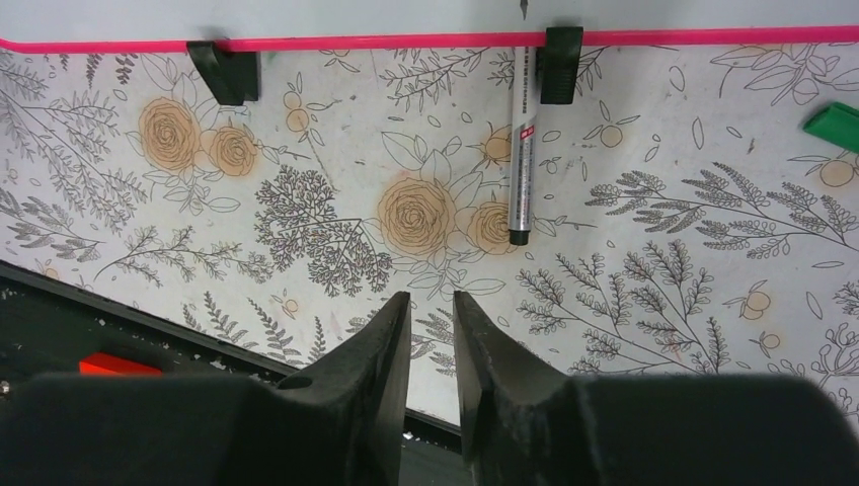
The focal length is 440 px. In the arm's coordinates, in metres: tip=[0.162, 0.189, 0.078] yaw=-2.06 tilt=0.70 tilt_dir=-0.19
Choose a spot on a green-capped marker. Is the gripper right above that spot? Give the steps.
Green-capped marker: pixel (833, 126)
Going straight down, the gripper lands at: (467, 254)
Error right in the picture ≈ 0.141 m
Error up in the picture ≈ 0.059 m
Picture right, in the arm's axes = (cos(yaw), sin(yaw)) = (cos(-2.06), sin(-2.06)) = (-0.470, -0.883)
Picture up, in the arm's axes = (-sin(yaw), cos(yaw)) = (0.883, -0.470)
Move = error right * picture right + error up * picture up = 0.141 * (-0.470, -0.883) + 0.059 * (0.883, -0.470) = (-0.014, -0.152) m
Goal = tip + move = (0.162, 0.189) + (-0.014, -0.152) = (0.148, 0.037) m
Length of the move = sqrt((-0.014)^2 + (-0.152)^2) = 0.153 m
Lined up (within 0.02 m)? 0.153 >= 0.02, so no
